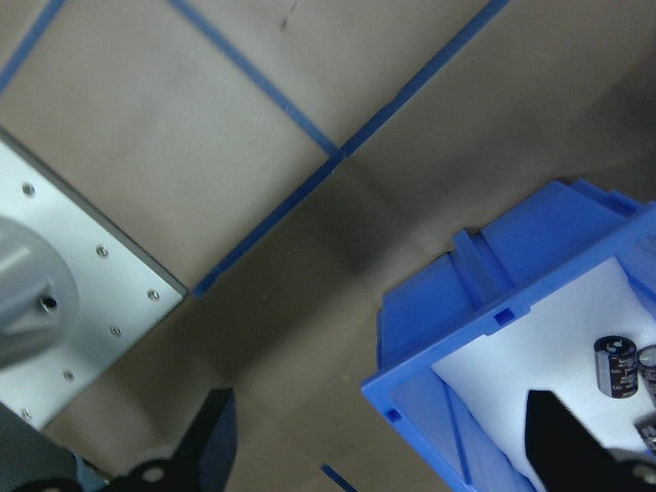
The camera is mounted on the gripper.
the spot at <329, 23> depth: 35.3 centimeters.
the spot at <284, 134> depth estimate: 38.4 centimeters.
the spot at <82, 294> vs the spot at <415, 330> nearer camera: The spot at <415, 330>.
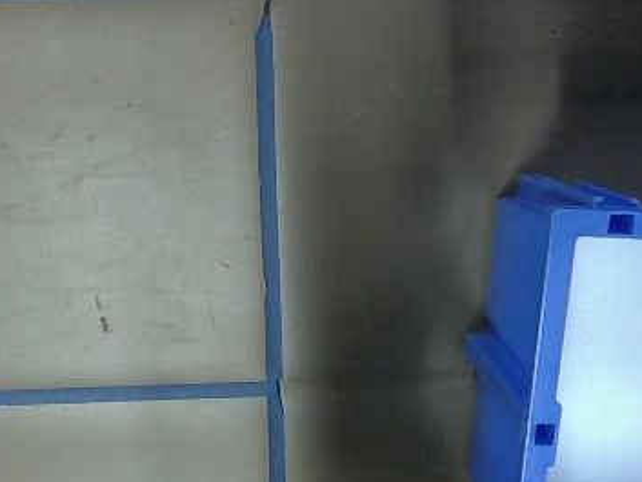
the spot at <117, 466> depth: 51.6 centimeters.
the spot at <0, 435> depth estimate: 51.0 centimeters.
